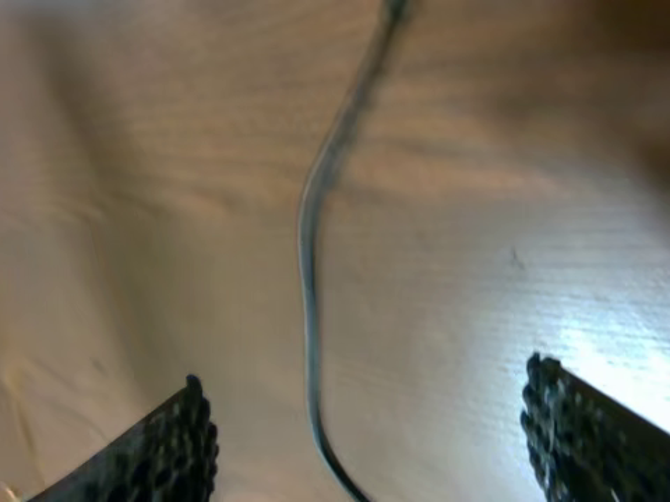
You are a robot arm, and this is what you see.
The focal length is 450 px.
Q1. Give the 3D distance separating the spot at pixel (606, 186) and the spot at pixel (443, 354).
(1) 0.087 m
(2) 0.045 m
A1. 1

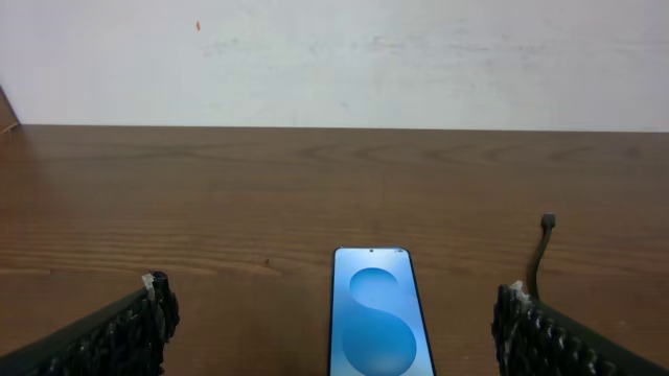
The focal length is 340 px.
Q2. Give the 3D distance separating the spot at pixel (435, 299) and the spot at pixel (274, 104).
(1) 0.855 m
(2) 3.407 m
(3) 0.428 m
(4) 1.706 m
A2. 3

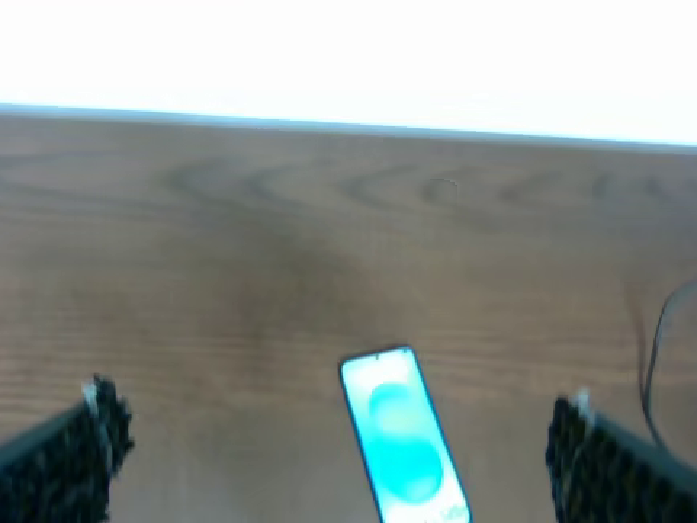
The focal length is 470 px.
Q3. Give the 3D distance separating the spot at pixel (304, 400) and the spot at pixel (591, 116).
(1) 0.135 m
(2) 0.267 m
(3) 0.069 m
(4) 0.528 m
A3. 4

